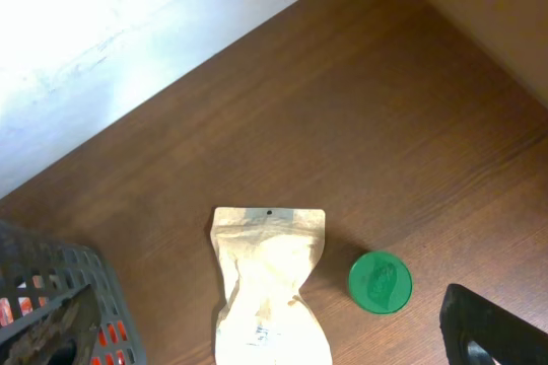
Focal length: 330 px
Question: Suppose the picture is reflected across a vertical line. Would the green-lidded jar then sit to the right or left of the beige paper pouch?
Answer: left

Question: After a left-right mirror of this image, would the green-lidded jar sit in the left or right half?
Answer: left

